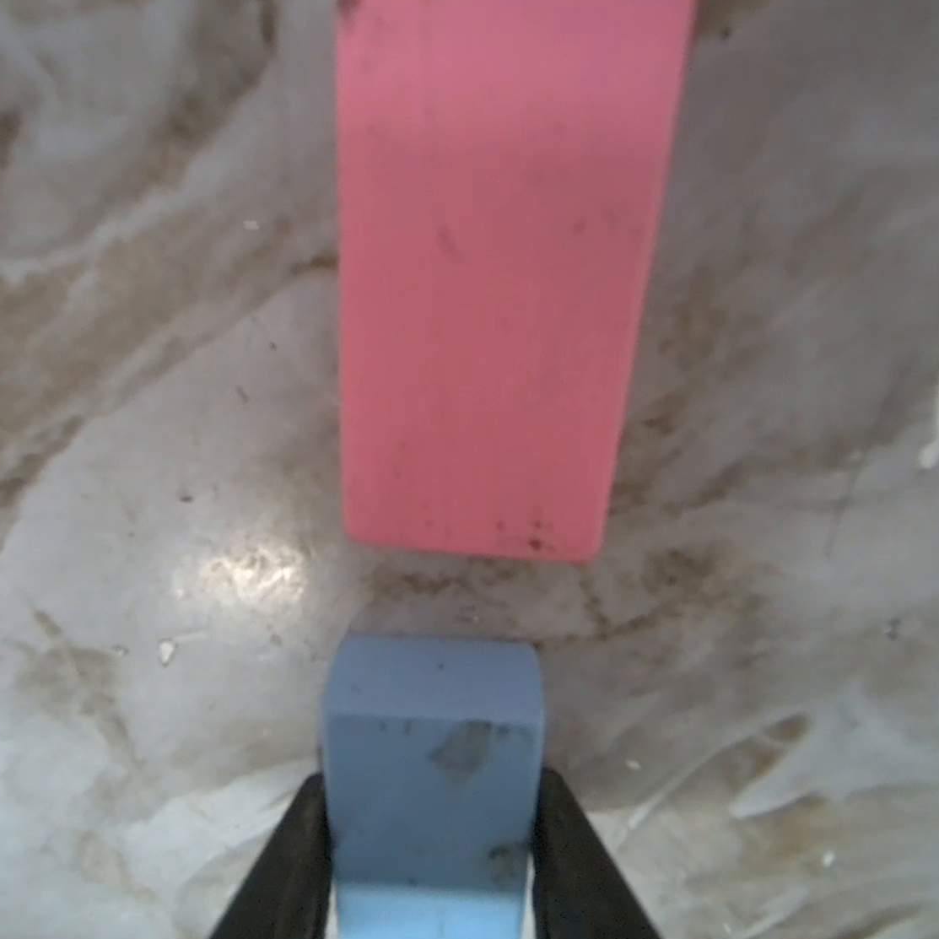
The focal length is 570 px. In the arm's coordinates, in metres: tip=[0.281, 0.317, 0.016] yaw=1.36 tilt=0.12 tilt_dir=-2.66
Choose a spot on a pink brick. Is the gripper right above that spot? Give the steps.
Pink brick: pixel (499, 269)
Spot straight below the gripper: (437, 805)
Offset right in the picture: about 0.007 m
Offset up in the picture: about 0.079 m
Picture right, in the arm's axes = (cos(yaw), sin(yaw)) = (cos(1.36), sin(1.36)) = (0.209, 0.978)
Picture up, in the arm's axes = (-sin(yaw), cos(yaw)) = (-0.978, 0.209)
Move = offset right * picture right + offset up * picture up = 0.007 * (0.209, 0.978) + 0.079 * (-0.978, 0.209) = (-0.076, 0.023) m
Goal = tip + move = (0.281, 0.317) + (-0.076, 0.023) = (0.205, 0.340) m
Distance to move = sqrt((-0.076)^2 + 0.023^2) = 0.079 m
Lined up (within 0.02 m)? 0.079 >= 0.02, so no
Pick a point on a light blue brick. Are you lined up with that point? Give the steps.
Light blue brick: pixel (434, 769)
Spot straight below the gripper: (437, 805)
Offset right in the picture: about 0.000 m
Offset up in the picture: about 0.020 m
Picture right, in the arm's axes = (cos(yaw), sin(yaw)) = (cos(1.36), sin(1.36)) = (0.209, 0.978)
Picture up, in the arm's axes = (-sin(yaw), cos(yaw)) = (-0.978, 0.209)
Move = offset right * picture right + offset up * picture up = 0.000 * (0.209, 0.978) + 0.020 * (-0.978, 0.209) = (-0.020, 0.004) m
Goal = tip + move = (0.281, 0.317) + (-0.020, 0.004) = (0.261, 0.321) m
Distance to move = sqrt((-0.020)^2 + 0.004^2) = 0.02040 m
Lined up (within 0.02 m)? 0.02040 >= 0.02, so no
